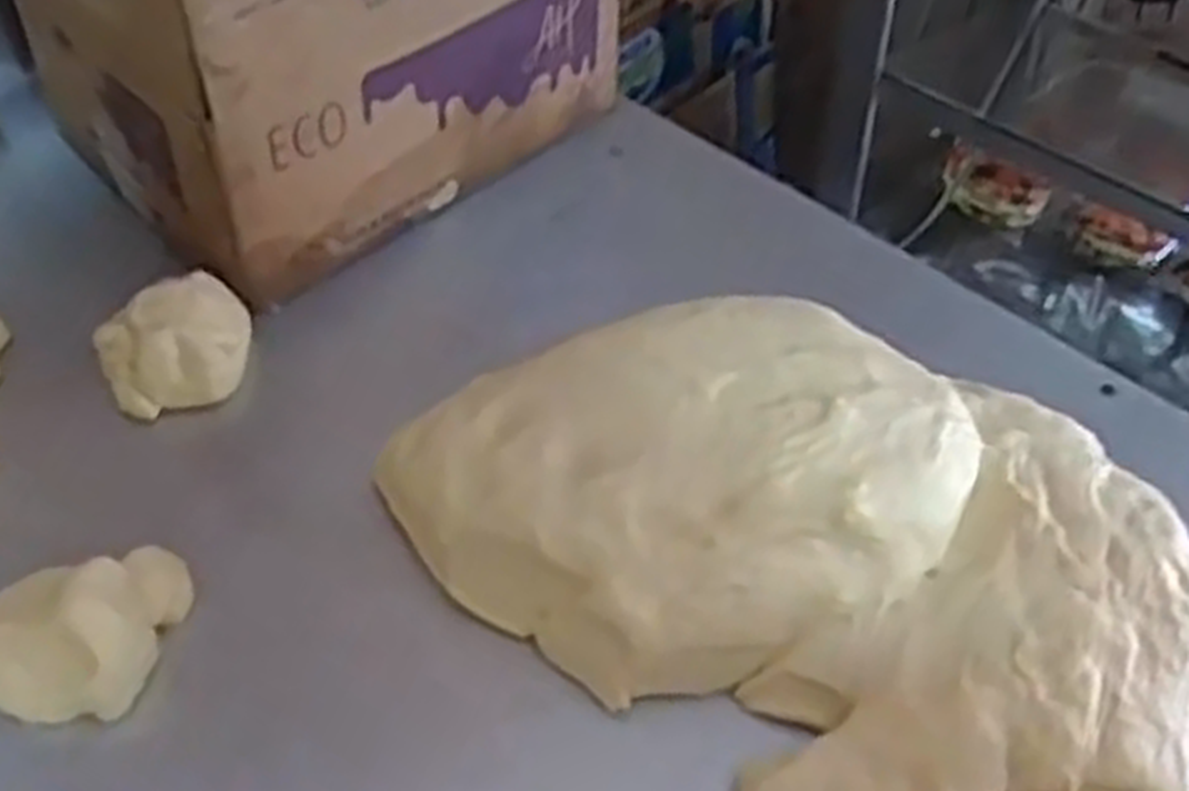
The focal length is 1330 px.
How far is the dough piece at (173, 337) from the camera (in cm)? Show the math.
Endpoints: (99, 364), (251, 319)
Actual size ≈ 9.8 cm
Apparent size = √((251 - 99)² + (364 - 319)²) = 159 px
Depth = focal length · actual size / apparent size = 1330 · 9.8 / 159 = 82.0 cm
